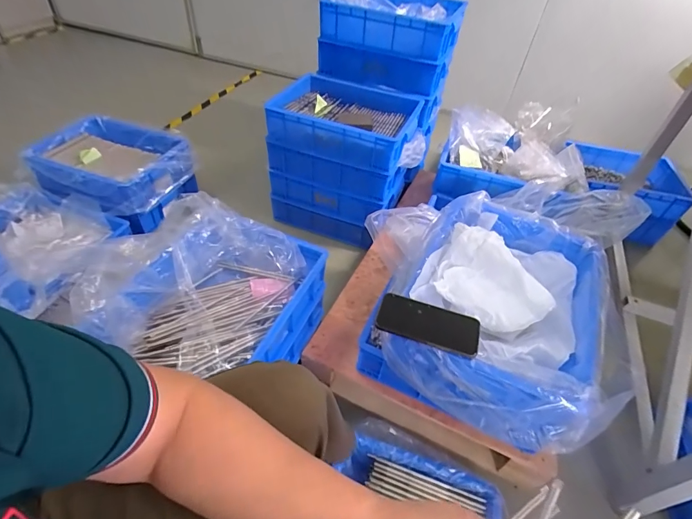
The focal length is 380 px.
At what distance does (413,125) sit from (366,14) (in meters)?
0.318

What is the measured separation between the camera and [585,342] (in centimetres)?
62.0

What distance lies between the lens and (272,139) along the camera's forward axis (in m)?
1.148

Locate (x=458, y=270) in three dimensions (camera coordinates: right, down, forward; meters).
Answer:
(0.207, 0.021, 0.694)

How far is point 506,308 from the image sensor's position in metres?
0.693

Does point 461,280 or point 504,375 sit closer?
point 504,375

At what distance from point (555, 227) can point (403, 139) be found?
0.448 m

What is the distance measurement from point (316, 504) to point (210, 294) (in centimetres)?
59.4

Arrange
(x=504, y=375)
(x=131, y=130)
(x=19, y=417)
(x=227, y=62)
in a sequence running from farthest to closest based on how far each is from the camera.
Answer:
1. (x=227, y=62)
2. (x=131, y=130)
3. (x=504, y=375)
4. (x=19, y=417)

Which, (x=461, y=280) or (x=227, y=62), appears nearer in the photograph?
(x=461, y=280)

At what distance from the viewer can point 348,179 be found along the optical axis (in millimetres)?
1118

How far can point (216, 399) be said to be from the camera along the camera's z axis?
345mm

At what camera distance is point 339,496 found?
1.001 feet

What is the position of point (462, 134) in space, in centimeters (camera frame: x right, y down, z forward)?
(35.3, -37.8, 113.9)

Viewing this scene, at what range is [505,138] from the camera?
1.044 metres

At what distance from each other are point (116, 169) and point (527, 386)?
1.468 metres

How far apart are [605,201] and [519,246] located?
30.3 cm

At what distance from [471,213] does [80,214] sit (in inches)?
46.44

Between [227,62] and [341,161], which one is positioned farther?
[227,62]

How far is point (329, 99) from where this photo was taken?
117.2 cm

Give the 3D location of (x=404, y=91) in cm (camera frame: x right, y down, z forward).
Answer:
(18.2, -52.0, 116.6)

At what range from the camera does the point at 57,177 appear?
1.190 m

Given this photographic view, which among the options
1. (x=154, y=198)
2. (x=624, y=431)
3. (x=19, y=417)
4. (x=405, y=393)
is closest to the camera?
(x=19, y=417)
